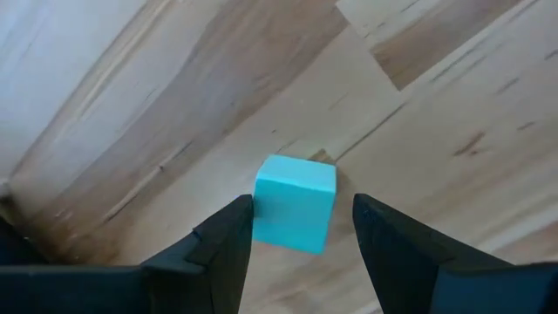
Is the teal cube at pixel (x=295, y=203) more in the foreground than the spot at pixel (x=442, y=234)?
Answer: No.
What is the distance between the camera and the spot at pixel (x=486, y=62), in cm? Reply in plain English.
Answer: The spot at pixel (x=486, y=62) lies at roughly 10.7 cm from the camera.
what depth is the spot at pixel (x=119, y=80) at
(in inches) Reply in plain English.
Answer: The spot at pixel (x=119, y=80) lies at roughly 5.1 in from the camera.
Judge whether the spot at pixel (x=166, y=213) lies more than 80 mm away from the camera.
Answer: Yes.
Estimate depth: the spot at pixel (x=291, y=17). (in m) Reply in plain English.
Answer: In this image, the depth of the spot at pixel (x=291, y=17) is roughly 0.111 m.
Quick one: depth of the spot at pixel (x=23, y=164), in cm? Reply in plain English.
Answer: The spot at pixel (x=23, y=164) sits 15.2 cm from the camera.
